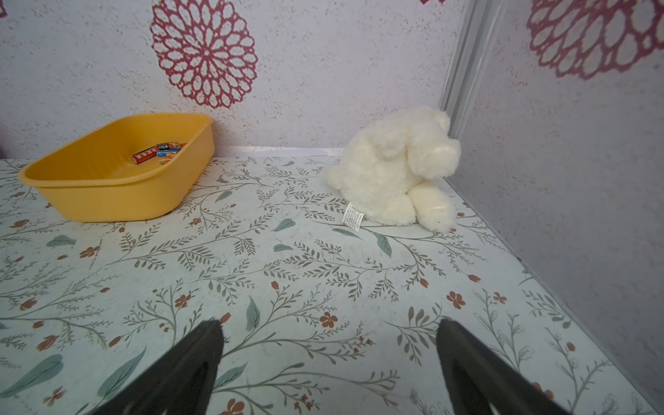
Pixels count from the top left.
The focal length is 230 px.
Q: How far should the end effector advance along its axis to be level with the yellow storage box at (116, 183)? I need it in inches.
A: approximately 7.2 inches
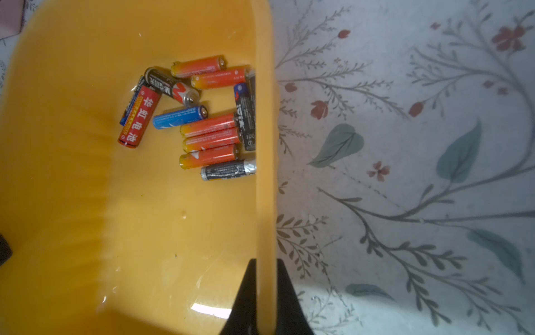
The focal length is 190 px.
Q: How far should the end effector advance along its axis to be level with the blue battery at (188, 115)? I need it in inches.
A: approximately 3.1 inches
